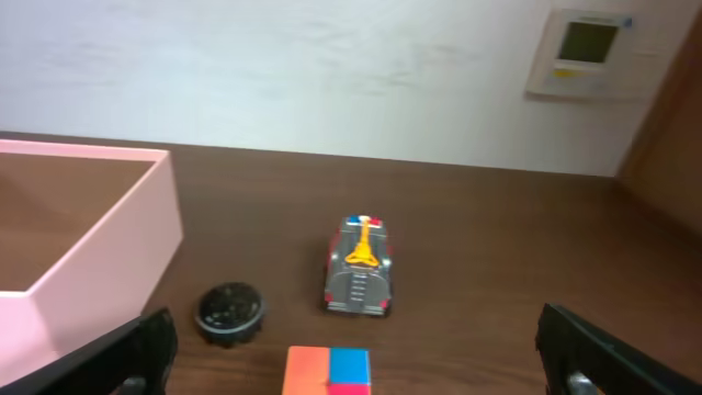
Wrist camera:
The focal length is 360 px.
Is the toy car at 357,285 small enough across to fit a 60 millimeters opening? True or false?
true
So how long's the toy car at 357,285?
Roughly 82 millimeters.
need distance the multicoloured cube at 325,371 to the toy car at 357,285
approx 70 millimeters
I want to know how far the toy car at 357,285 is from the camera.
268 millimeters.
